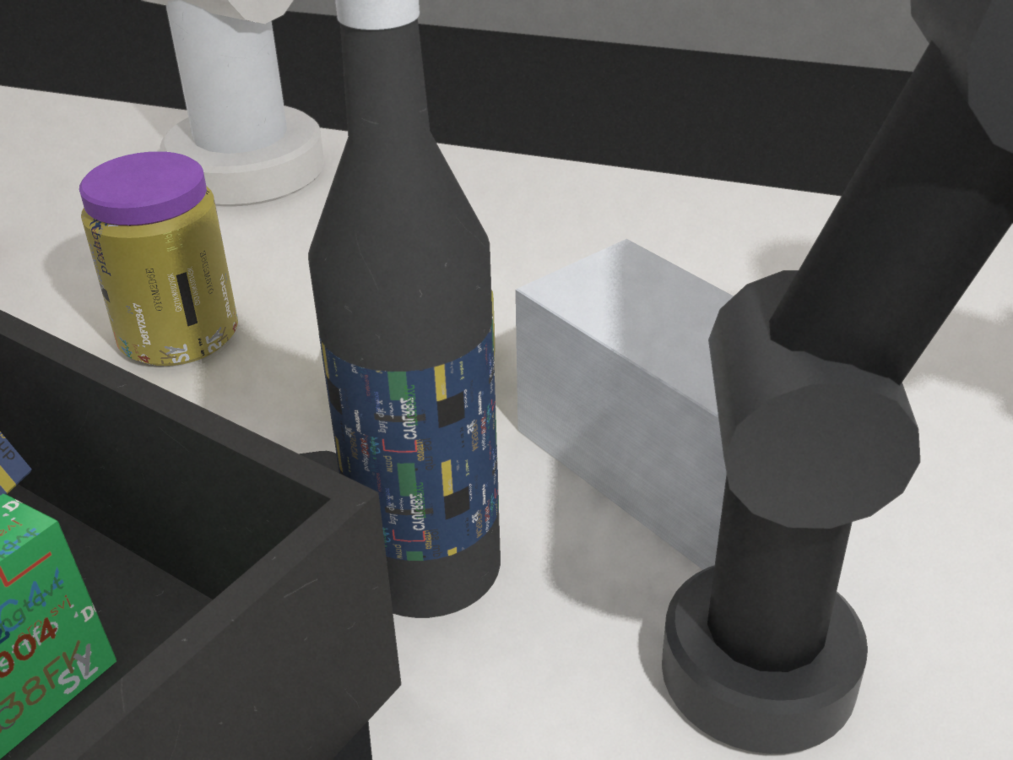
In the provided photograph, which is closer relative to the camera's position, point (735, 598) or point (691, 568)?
point (735, 598)

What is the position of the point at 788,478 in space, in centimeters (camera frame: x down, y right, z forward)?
(3.5, 10.0, 39.8)

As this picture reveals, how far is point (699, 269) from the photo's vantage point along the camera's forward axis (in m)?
0.806

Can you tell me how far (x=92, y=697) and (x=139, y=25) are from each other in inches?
133.93

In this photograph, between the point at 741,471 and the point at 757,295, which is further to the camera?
the point at 757,295

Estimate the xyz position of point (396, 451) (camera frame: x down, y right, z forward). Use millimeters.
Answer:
(31, -48, 487)

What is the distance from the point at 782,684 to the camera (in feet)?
1.548

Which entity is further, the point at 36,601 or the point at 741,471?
the point at 36,601

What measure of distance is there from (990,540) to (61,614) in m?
0.457

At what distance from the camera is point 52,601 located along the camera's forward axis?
0.486m

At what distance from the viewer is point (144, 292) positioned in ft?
2.246

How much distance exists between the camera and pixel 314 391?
2.297ft

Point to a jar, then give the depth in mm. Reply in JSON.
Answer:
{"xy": [159, 257], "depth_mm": 672}

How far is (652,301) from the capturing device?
0.591 meters

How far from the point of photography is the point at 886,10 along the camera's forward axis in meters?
3.026

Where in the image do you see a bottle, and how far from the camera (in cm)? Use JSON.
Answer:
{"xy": [408, 324], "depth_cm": 44.8}

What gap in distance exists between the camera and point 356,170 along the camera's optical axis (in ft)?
1.416

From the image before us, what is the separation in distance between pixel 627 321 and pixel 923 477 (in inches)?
7.70

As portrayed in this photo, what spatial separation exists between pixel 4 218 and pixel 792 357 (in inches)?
28.23
